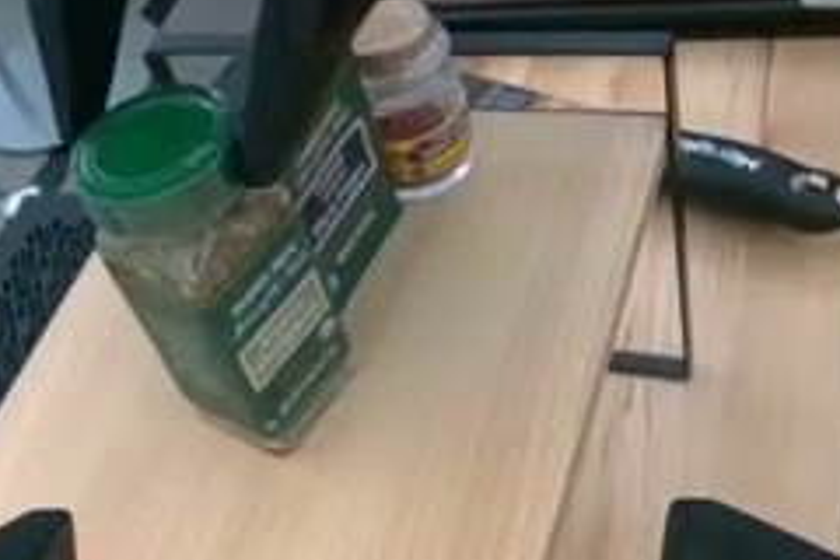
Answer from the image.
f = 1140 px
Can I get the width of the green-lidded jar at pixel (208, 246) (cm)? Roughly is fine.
Approx. 5 centimetres
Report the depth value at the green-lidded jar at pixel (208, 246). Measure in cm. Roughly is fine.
Approx. 29 centimetres
